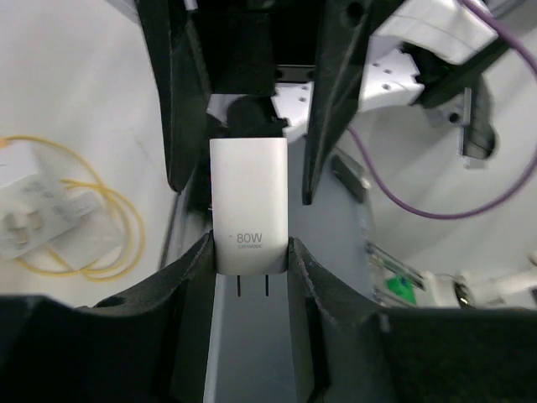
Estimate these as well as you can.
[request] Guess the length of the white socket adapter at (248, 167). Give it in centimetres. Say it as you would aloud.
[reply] Six centimetres
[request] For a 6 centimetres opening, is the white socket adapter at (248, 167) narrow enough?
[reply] Yes
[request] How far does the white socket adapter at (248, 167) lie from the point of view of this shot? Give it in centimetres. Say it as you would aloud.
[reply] Thirteen centimetres
